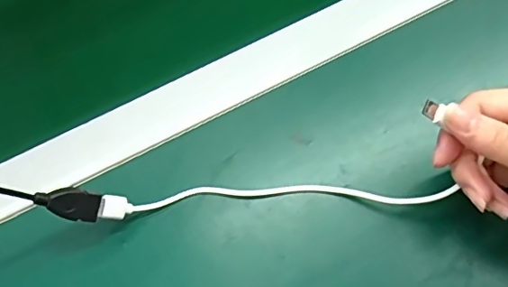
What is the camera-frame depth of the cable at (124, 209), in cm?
29.2
